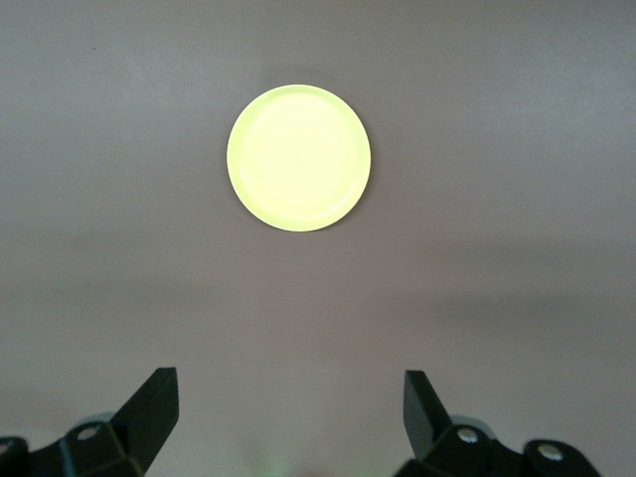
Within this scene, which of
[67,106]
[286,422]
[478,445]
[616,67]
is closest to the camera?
[478,445]

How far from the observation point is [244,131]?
49.6cm

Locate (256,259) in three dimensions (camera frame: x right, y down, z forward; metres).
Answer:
(-0.090, 0.028, 0.543)

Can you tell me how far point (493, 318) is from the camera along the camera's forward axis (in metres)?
0.537

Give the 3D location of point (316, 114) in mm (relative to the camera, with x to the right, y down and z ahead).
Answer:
(-5, -160, 491)

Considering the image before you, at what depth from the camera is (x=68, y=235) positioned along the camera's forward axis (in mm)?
553

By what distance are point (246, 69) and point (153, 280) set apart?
324 mm

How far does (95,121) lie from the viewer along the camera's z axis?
517mm

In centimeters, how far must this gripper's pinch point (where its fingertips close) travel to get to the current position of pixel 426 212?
39.3

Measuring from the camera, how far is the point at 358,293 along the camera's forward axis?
543mm

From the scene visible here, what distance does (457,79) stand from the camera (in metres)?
0.476

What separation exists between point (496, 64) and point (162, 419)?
0.514m

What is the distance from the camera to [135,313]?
572 millimetres

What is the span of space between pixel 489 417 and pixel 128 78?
0.698 metres

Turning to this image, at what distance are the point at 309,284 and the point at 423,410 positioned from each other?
428mm

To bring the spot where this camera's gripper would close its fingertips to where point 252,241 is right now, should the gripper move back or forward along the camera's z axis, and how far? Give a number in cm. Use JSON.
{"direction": "forward", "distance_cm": 37.4}

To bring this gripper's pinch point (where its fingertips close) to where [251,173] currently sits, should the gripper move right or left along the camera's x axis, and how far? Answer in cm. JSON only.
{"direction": "left", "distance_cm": 8.0}

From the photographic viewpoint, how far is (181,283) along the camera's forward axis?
55.7 centimetres

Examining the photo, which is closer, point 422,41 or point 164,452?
point 422,41

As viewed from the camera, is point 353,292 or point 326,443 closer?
point 353,292

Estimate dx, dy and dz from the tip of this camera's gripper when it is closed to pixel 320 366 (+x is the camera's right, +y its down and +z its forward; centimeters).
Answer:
(1.1, 12.7, 40.6)

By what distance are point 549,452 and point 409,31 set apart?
487mm

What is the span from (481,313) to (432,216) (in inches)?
6.16

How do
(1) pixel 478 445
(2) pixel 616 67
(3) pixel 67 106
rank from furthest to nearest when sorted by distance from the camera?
(3) pixel 67 106 → (2) pixel 616 67 → (1) pixel 478 445

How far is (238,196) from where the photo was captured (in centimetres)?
52.5

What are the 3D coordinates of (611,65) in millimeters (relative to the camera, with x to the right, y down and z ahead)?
(351, -211, 460)

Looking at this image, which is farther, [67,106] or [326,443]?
[326,443]
